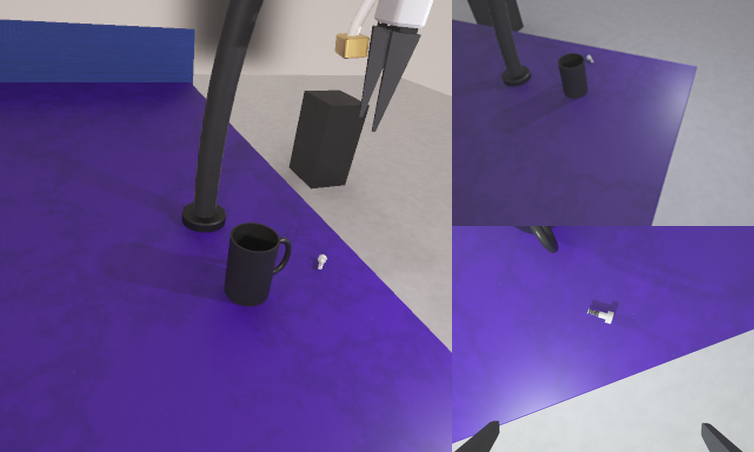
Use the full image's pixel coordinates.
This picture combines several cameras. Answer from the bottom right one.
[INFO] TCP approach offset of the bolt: 10.0 in.
